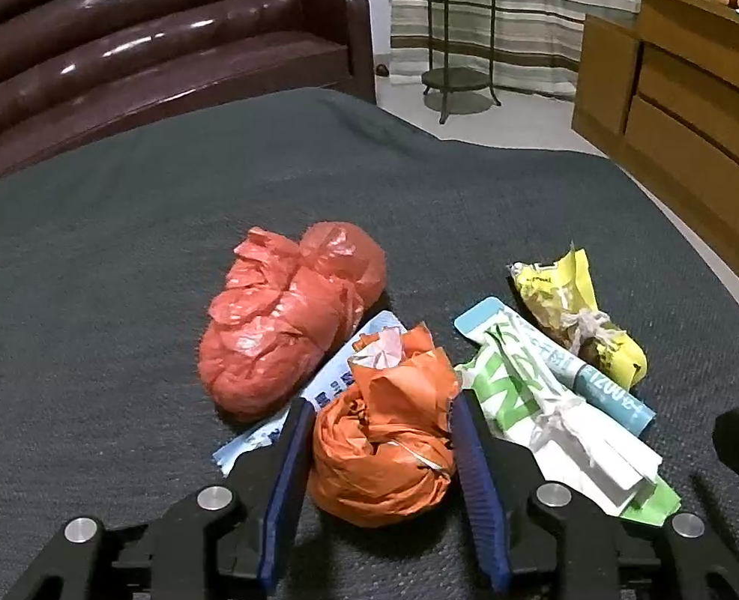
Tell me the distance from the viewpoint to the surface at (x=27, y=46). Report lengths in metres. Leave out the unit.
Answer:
1.225
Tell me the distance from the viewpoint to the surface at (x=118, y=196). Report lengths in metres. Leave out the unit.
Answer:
0.291
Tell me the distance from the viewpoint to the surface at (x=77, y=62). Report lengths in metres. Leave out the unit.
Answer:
1.338
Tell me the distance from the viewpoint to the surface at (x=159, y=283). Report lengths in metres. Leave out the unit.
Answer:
0.212
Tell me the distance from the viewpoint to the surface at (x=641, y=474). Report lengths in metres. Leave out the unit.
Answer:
0.101
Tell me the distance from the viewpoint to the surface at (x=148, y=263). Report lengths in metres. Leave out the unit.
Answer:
0.225
